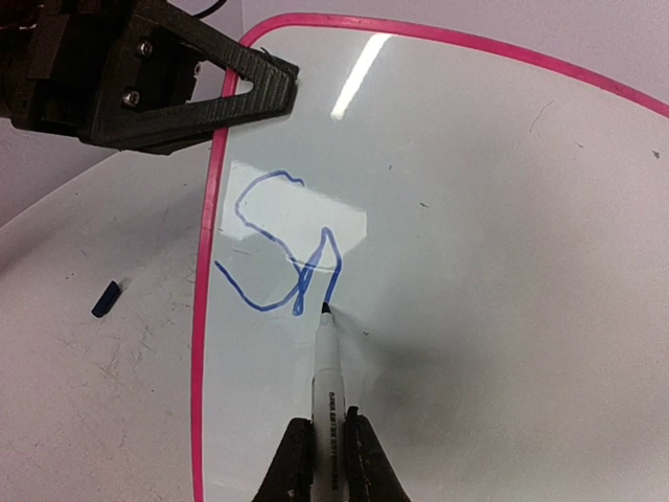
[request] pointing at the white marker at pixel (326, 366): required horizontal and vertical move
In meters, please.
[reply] Left by 0.002 meters; up by 0.004 meters.
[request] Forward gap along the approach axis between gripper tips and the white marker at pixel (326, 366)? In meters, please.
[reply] 0.023 meters.
